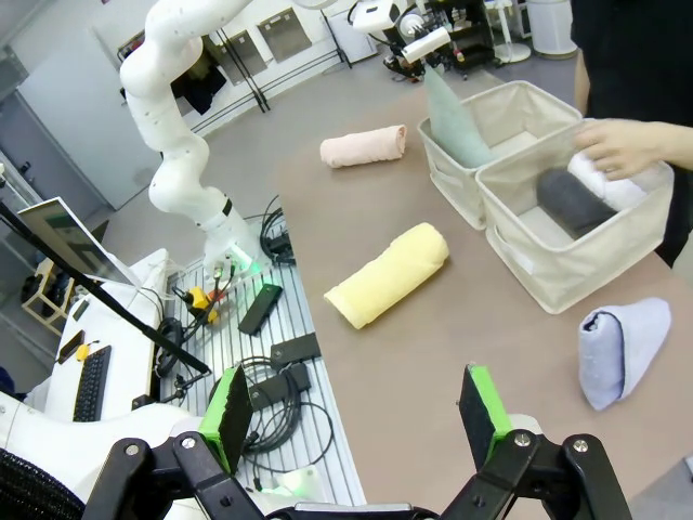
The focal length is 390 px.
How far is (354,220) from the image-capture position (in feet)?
2.846

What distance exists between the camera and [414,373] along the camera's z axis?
58.6 centimetres

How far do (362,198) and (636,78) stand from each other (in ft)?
2.140

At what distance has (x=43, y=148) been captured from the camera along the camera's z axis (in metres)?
3.255

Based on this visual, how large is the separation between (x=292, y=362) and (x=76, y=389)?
75.5 cm

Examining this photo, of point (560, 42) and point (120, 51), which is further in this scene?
point (120, 51)

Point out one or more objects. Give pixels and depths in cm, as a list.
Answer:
- monitor [64, 232]: 93.3 cm
- keyboard [92, 381]: 95.8 cm

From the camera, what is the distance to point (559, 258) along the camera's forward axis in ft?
1.523

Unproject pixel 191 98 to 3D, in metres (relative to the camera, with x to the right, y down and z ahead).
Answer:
(-1.699, -1.852, 3.778)

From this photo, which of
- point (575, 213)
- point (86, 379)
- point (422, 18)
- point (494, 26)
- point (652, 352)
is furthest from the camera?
point (494, 26)

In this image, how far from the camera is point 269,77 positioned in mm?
4058

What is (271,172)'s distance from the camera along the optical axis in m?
2.965

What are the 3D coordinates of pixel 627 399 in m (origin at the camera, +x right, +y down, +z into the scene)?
(0.384, 0.179, 0.422)

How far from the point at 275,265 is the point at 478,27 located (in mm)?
2706

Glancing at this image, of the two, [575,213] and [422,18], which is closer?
[422,18]

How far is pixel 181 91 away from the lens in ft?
12.109

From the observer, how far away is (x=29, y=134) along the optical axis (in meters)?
3.046

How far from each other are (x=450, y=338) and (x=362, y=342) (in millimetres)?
152
